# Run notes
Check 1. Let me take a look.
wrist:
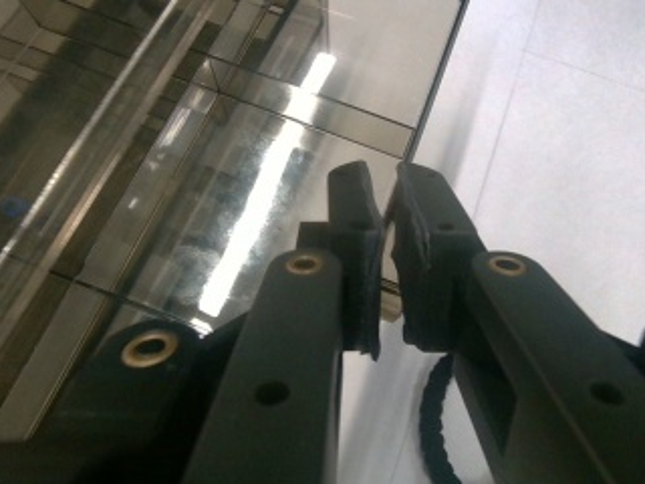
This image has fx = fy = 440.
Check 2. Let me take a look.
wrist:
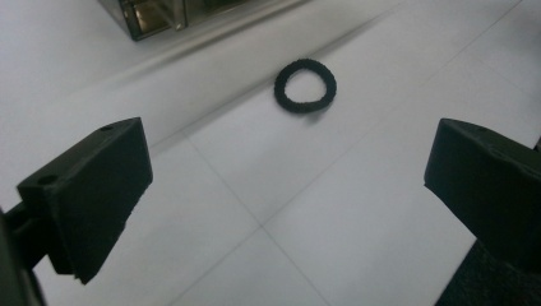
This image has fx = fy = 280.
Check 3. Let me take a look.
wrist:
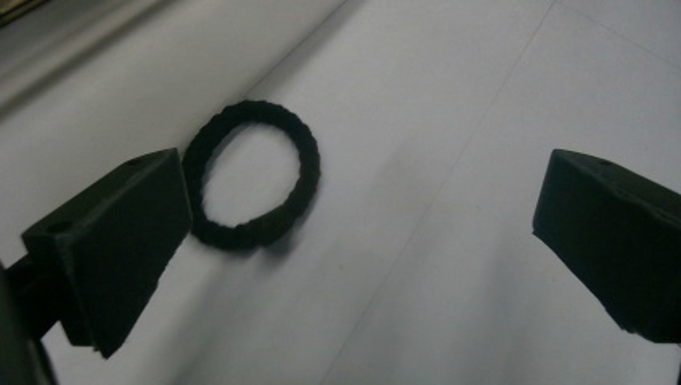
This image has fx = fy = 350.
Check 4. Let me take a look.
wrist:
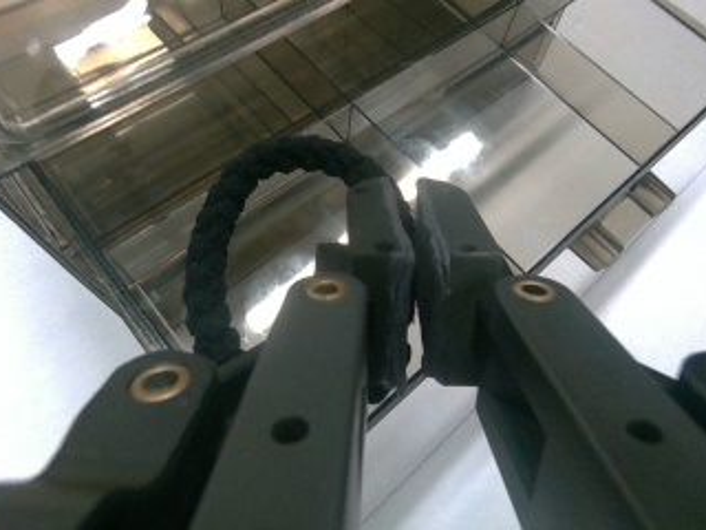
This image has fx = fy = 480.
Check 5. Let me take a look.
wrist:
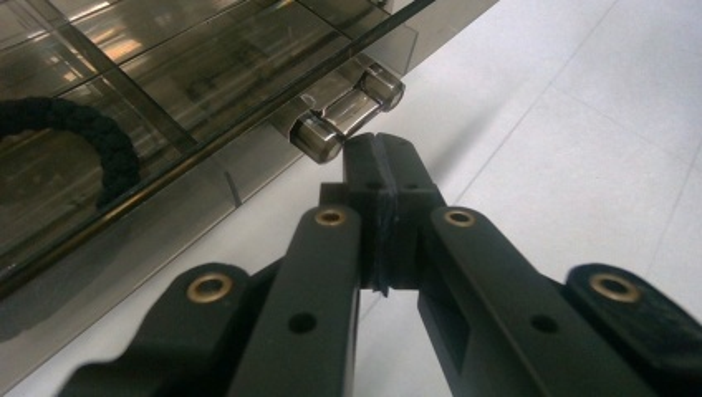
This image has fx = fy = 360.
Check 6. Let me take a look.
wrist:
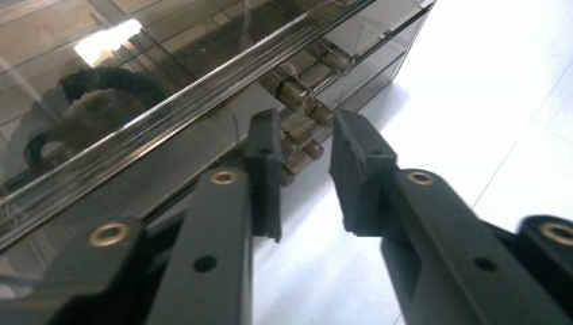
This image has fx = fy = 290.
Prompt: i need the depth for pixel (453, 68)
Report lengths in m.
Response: 0.25

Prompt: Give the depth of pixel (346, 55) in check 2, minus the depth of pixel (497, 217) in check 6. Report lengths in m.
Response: 0.09

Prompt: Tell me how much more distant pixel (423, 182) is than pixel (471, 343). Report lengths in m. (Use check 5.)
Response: 0.03

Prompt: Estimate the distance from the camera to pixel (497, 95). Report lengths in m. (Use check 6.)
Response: 0.23

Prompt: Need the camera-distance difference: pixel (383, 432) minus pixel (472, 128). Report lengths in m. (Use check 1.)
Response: -0.04

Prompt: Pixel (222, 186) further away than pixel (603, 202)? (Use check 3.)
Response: Yep.

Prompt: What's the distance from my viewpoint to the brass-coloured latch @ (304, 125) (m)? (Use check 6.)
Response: 0.14

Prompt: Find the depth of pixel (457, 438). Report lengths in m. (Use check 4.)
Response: 0.17

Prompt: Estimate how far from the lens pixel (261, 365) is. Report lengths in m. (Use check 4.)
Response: 0.06

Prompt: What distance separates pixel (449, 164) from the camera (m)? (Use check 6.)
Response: 0.20

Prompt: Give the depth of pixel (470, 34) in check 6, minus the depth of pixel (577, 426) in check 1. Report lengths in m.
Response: 0.22

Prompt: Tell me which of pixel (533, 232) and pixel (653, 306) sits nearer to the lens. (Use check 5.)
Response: pixel (653, 306)

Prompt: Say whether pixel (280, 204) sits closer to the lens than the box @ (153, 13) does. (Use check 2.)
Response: Yep.

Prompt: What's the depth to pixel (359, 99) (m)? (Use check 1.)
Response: 0.23

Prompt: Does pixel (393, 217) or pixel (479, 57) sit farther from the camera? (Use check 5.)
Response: pixel (479, 57)

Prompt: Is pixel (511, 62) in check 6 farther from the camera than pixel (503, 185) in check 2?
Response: Yep.

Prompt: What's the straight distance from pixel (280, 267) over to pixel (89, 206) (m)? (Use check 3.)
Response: 0.07

